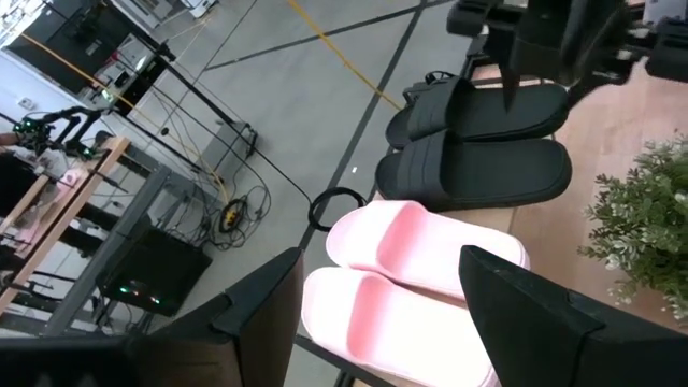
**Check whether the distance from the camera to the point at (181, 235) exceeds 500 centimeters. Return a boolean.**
False

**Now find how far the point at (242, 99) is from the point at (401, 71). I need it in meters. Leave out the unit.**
1.906

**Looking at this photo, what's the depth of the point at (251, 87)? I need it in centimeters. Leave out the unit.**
359.5

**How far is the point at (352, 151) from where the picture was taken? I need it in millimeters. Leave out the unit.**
2209

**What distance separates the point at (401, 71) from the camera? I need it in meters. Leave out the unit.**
2.331

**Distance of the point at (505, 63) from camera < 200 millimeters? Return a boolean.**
False

